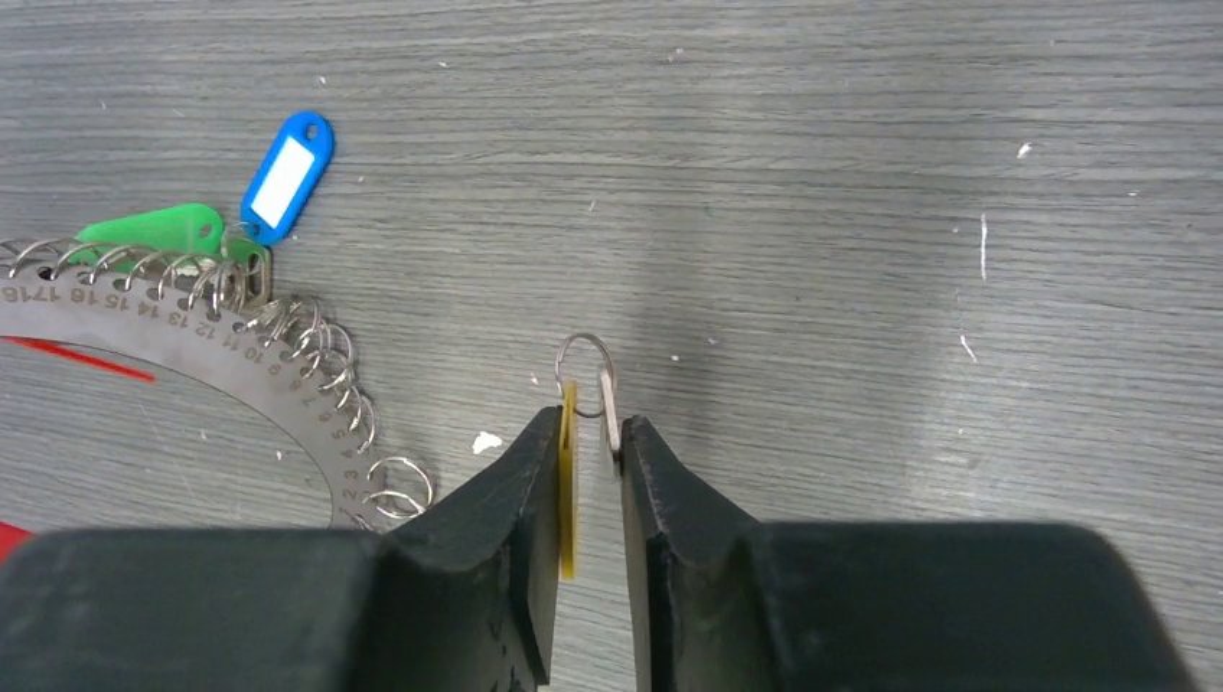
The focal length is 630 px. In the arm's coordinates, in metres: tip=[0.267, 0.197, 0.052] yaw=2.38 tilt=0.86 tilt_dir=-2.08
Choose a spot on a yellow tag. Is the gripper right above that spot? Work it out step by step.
Yellow tag: pixel (567, 446)
Going straight down, the gripper lands at: (630, 407)
Gap right in the picture ≈ 0.000 m
Gap up in the picture ≈ -0.001 m
Picture right, in the arm's axes = (cos(yaw), sin(yaw)) = (cos(2.38), sin(2.38)) = (-0.724, 0.690)
Picture up, in the arm's axes = (-sin(yaw), cos(yaw)) = (-0.690, -0.724)
Move = gap right × picture right + gap up × picture up = 0.000 × (-0.724, 0.690) + (-0.001) × (-0.690, -0.724) = (0.001, 0.001) m
Goal = tip + move = (0.267, 0.197) + (0.001, 0.001) = (0.268, 0.198) m
Length of the move = √(0.001² + 0.001²) = 0.001 m
Lined up (within 0.02 m)? 0.001 < 0.02, so yes
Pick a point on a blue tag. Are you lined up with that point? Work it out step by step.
Blue tag: pixel (294, 162)
Going straight down, the gripper lands at: (630, 407)
Gap right in the picture ≈ -0.111 m
Gap up in the picture ≈ 0.078 m
Picture right, in the arm's axes = (cos(yaw), sin(yaw)) = (cos(2.38), sin(2.38)) = (-0.724, 0.690)
Picture up, in the arm's axes = (-sin(yaw), cos(yaw)) = (-0.690, -0.724)
Move = gap right × picture right + gap up × picture up = -0.111 × (-0.724, 0.690) + 0.078 × (-0.690, -0.724) = (0.027, -0.133) m
Goal = tip + move = (0.267, 0.197) + (0.027, -0.133) = (0.294, 0.064) m
Length of the move = √(0.027² + (-0.133)²) = 0.136 m
Lined up (within 0.02 m)? 0.136 ≥ 0.02, so no
